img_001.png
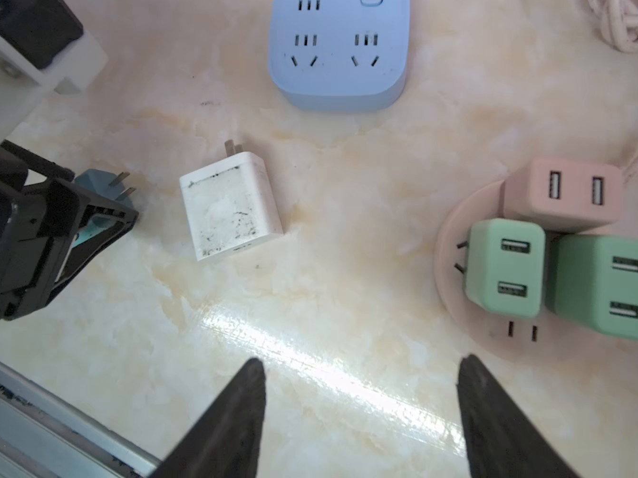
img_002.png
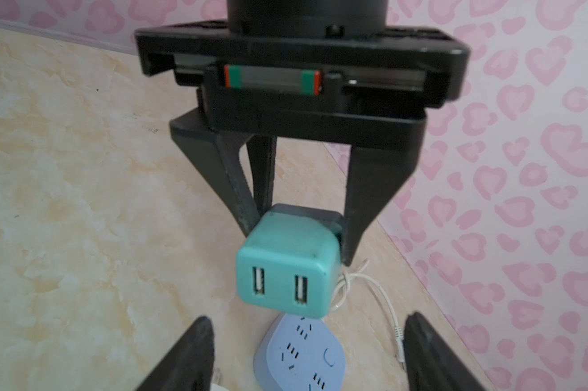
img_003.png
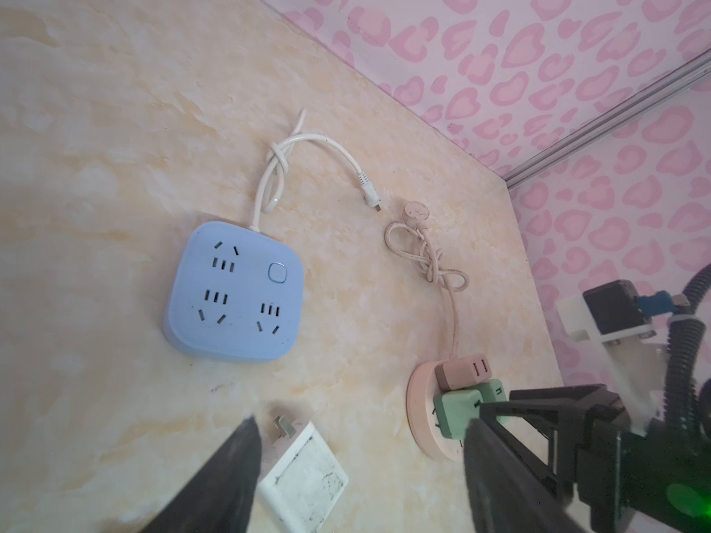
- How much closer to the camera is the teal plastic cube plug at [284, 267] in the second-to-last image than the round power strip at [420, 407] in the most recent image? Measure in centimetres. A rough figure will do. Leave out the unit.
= 20
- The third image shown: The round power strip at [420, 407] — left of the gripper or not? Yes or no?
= No.
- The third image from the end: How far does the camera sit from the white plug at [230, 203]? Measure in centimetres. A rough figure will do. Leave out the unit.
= 21
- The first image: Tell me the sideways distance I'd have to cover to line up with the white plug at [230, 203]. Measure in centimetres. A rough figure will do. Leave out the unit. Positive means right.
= -9
